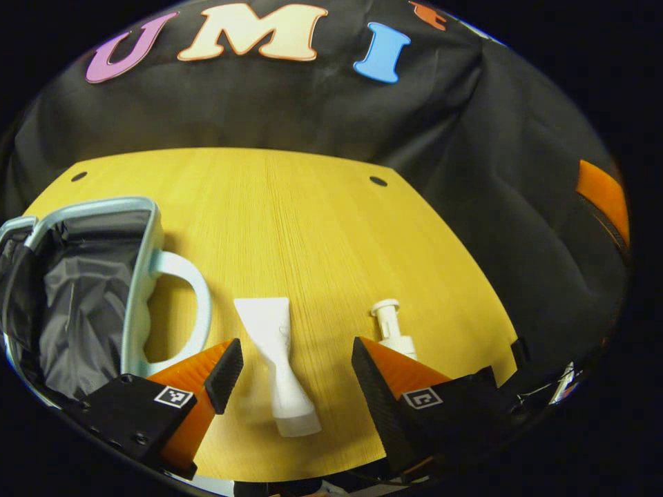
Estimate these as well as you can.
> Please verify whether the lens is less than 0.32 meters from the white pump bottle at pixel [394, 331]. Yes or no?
Yes
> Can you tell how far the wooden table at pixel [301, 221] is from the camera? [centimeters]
36.5 centimeters
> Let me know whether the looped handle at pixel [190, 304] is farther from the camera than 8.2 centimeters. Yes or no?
Yes
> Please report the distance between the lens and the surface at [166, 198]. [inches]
12.2 inches
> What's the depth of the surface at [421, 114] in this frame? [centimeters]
60.4 centimeters
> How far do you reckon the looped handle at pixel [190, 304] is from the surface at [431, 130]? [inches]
35.6 inches
